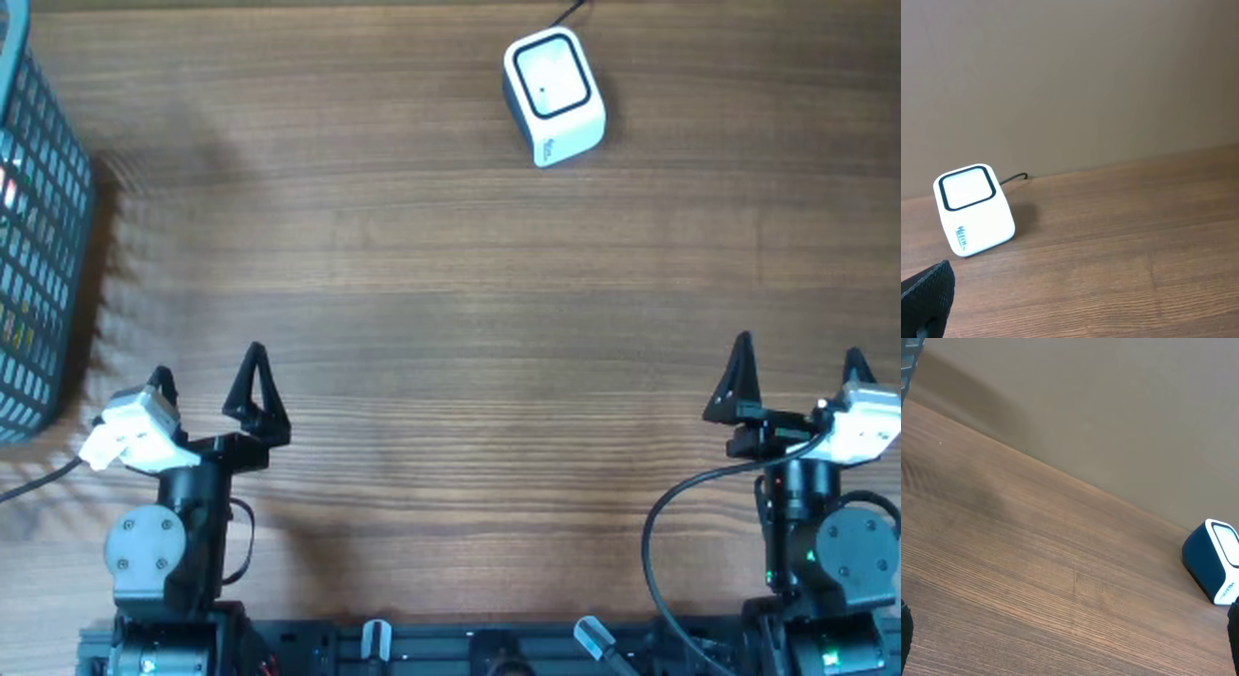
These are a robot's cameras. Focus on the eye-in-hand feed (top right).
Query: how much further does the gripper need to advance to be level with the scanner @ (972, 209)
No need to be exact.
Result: 0.29 m
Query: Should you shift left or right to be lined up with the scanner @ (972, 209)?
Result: Left
